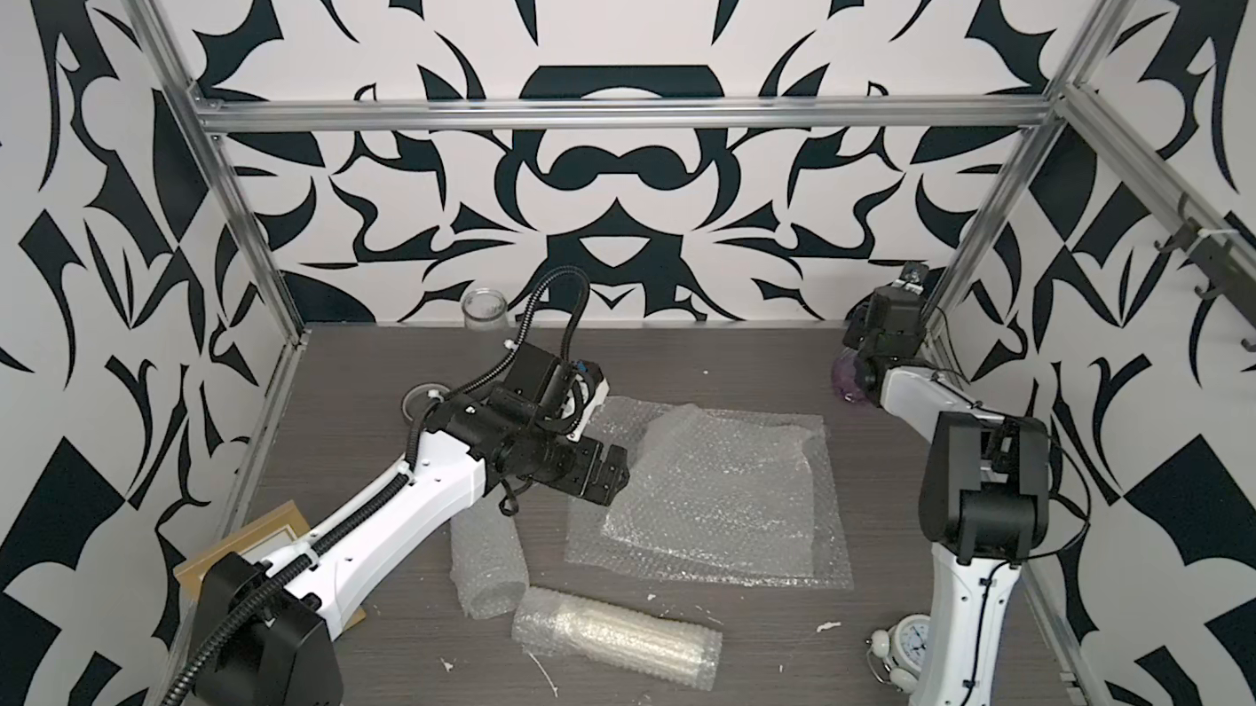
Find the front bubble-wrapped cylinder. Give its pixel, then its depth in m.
(556, 625), 0.832 m
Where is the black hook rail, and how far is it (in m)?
(1229, 274), 0.655 m
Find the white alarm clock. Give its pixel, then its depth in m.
(887, 647), 0.833 m
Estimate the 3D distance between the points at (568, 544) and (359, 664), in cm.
31.2
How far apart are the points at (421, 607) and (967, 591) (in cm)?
64.7
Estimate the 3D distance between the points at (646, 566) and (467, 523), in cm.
25.3
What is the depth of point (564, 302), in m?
1.235
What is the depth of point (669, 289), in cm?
121.7
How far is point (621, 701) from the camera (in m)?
0.829
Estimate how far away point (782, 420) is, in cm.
108.8
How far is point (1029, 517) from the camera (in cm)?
61.4
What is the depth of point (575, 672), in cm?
85.4
